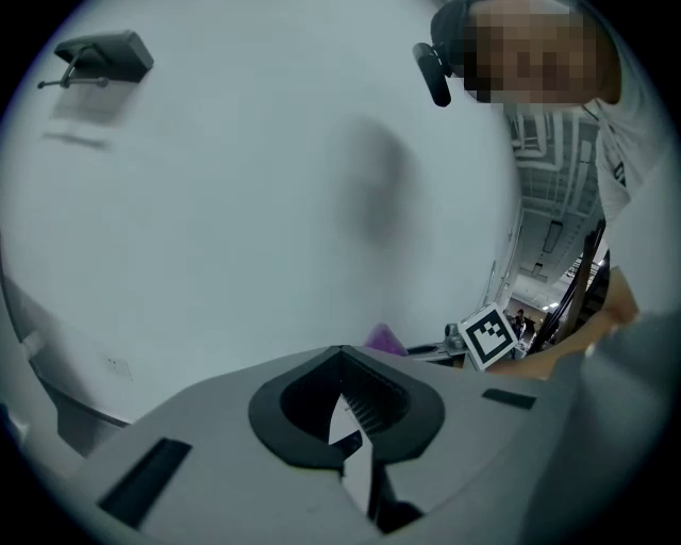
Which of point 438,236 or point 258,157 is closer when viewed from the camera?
point 258,157

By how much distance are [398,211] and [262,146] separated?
1.046ft

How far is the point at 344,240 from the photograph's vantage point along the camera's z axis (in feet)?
1.079

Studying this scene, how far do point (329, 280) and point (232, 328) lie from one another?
0.735ft

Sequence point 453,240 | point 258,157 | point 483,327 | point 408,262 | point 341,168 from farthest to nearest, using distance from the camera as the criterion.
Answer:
point 453,240 > point 408,262 > point 341,168 > point 258,157 > point 483,327

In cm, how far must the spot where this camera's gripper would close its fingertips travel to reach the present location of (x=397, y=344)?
16.6

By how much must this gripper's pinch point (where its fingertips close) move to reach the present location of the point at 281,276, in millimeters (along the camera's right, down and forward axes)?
(-118, -44, 183)

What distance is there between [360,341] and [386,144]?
20.70 inches

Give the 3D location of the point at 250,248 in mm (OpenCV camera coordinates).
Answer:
(-152, -39, 252)

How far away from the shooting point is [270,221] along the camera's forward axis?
25.4 centimetres

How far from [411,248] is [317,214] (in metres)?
0.285

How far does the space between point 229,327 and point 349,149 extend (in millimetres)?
423

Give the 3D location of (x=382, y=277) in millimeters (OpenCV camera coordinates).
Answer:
(112, 15, 412)

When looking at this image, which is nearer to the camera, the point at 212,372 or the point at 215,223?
the point at 215,223

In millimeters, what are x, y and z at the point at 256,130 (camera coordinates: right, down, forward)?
(-133, -227, 191)

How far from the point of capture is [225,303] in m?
0.257

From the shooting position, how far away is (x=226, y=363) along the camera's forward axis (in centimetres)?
29.0

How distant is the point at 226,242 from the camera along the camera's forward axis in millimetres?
229

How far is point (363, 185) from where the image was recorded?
30.8cm

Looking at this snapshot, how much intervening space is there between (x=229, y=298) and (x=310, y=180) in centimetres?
25.9

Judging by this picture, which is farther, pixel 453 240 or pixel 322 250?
pixel 453 240

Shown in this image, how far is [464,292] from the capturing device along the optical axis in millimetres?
749

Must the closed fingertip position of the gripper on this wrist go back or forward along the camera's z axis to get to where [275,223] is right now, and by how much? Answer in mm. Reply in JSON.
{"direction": "forward", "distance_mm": 148}

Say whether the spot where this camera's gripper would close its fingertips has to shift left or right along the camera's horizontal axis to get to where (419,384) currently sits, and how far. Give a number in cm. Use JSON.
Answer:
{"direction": "right", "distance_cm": 2.8}

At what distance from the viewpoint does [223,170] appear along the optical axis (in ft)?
0.631

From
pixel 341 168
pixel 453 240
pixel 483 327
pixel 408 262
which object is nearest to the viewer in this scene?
pixel 483 327

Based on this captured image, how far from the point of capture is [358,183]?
301mm
